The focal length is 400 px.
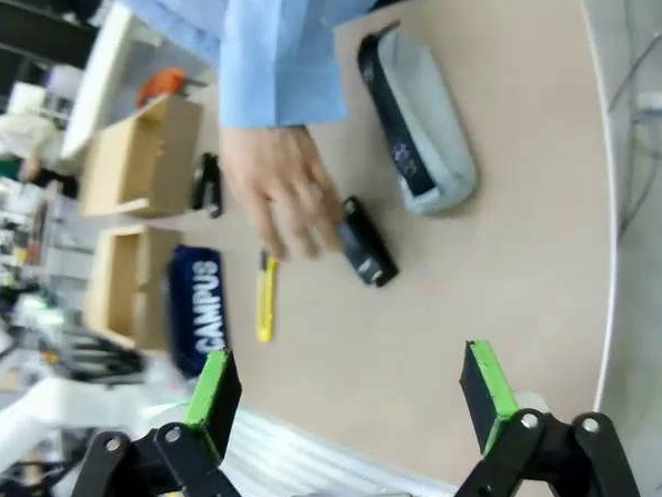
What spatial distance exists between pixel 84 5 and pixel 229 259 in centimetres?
373.1

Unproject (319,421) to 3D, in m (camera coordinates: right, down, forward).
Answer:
(-0.014, 0.220, 0.483)

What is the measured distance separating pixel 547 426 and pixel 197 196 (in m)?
0.659

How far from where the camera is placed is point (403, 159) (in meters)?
0.363

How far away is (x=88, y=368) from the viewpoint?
2201 mm

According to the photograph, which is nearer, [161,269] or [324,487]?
[324,487]

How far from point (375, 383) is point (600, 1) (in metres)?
1.566

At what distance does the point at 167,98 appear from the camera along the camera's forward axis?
747mm

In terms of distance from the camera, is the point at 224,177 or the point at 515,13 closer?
the point at 515,13

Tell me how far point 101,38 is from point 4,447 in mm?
2335

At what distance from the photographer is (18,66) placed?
465.0cm

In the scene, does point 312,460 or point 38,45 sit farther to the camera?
point 38,45

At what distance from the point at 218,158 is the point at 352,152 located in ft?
1.012

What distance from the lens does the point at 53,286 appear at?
229.4cm

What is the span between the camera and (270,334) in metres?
0.560

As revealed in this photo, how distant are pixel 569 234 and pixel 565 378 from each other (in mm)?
131

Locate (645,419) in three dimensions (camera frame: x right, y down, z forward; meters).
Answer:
(0.943, 0.506, 0.866)

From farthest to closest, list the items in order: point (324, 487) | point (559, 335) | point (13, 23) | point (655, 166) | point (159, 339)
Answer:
point (13, 23) > point (655, 166) > point (159, 339) > point (324, 487) > point (559, 335)

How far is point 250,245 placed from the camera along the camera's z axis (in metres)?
0.625

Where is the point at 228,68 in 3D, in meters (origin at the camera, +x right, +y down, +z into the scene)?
(-0.096, -0.170, 0.349)

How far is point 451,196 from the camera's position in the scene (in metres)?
0.367

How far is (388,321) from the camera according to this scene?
44.3 centimetres

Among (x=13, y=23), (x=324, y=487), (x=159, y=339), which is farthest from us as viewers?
(x=13, y=23)
